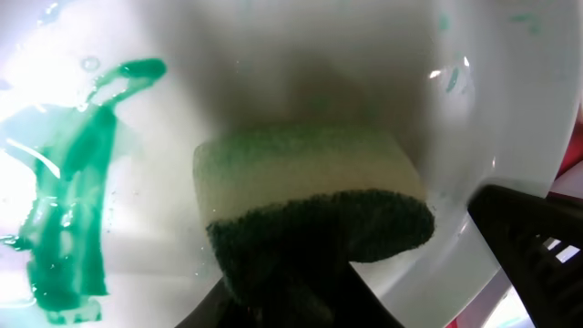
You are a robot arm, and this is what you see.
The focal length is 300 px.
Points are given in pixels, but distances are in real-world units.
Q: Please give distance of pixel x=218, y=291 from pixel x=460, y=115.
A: 3.6in
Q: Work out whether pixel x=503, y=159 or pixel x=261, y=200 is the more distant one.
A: pixel x=503, y=159
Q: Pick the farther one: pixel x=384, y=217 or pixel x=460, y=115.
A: pixel x=460, y=115
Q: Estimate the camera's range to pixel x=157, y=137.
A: 2.7in
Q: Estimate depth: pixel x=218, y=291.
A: 2.7in
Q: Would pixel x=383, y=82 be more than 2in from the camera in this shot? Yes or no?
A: yes
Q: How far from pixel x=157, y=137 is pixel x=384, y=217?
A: 2.2in
